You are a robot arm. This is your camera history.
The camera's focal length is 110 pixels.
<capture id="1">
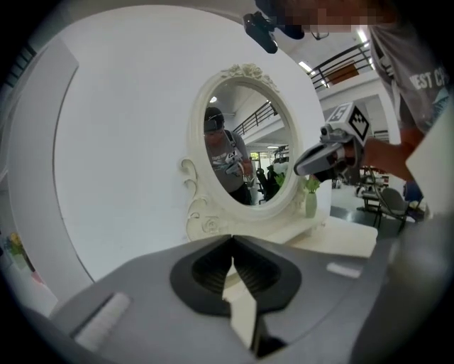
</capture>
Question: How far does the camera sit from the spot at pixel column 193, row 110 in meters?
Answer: 0.305 meters.

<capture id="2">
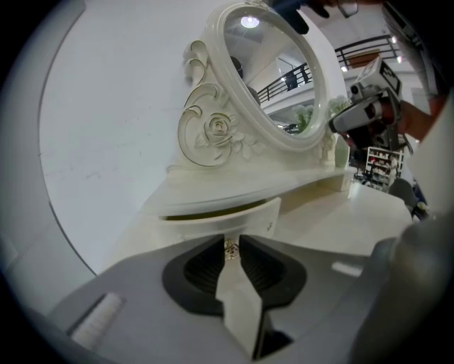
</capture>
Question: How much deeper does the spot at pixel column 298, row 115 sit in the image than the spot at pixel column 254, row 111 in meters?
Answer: 0.222 meters.

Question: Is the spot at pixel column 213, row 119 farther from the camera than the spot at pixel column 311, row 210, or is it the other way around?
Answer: The spot at pixel column 311, row 210.

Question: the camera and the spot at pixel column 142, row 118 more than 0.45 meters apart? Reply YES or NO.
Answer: NO.

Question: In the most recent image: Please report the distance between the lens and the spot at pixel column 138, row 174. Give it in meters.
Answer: 0.226 meters.

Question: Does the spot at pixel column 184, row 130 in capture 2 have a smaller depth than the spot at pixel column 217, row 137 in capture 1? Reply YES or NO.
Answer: YES.

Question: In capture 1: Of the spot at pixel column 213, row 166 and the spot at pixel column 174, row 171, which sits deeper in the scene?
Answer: The spot at pixel column 213, row 166.

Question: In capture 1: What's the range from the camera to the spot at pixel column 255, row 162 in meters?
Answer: 0.457 meters.

